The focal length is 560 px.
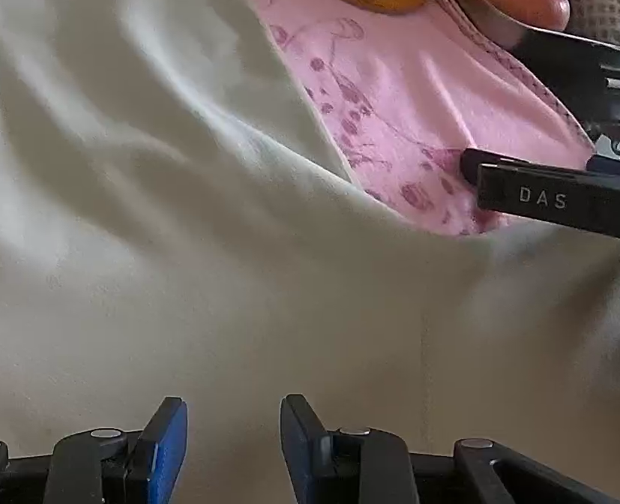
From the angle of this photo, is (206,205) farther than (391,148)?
No

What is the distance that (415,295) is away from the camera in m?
0.226

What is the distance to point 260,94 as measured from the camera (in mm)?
283

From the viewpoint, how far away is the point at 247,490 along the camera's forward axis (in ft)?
0.548

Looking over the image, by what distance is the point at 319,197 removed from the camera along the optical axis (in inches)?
9.24

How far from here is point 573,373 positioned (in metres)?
0.228

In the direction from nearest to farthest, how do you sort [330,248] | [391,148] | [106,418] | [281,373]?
1. [106,418]
2. [281,373]
3. [330,248]
4. [391,148]

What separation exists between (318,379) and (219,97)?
0.156m

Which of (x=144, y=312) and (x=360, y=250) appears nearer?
(x=144, y=312)

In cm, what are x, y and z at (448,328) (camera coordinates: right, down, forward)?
(5.7, 3.0, 22.2)

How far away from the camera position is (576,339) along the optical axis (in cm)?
23.8

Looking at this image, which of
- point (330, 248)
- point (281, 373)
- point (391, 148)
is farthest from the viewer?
point (391, 148)

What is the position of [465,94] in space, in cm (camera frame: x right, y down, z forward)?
(10.2, -10.1, 34.1)

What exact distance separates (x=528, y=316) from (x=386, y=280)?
0.071 m

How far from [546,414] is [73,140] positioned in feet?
0.789

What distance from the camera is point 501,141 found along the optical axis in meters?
0.322

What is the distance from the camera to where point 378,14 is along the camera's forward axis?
0.377 meters

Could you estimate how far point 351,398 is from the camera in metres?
0.195

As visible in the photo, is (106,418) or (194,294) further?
(194,294)

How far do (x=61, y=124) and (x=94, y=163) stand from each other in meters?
0.032

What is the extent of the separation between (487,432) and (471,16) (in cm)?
30.8

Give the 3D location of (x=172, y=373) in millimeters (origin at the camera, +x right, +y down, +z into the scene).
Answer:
(-47, 42, 184)

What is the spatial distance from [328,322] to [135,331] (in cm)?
7.2
